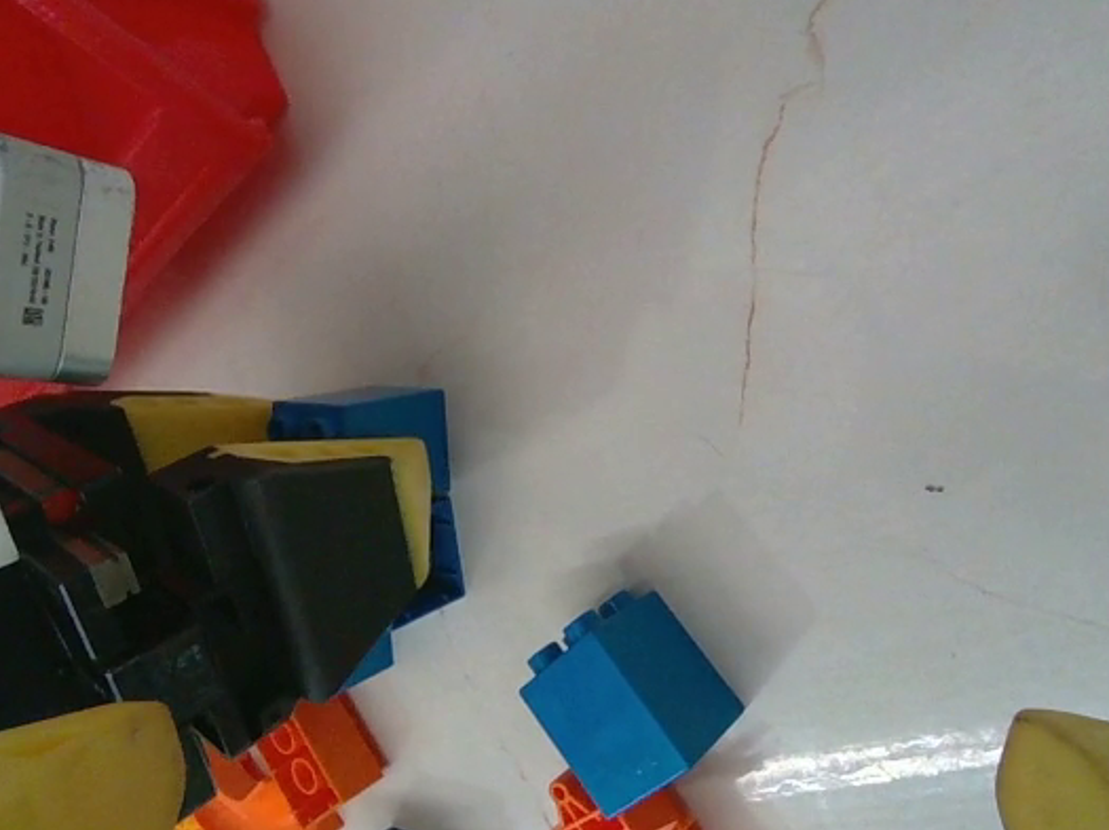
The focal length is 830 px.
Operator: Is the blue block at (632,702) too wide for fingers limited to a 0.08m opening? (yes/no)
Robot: No.
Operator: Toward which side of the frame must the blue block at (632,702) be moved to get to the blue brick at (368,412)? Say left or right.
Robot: Left.
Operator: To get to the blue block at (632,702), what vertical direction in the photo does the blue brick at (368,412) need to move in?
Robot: Down.
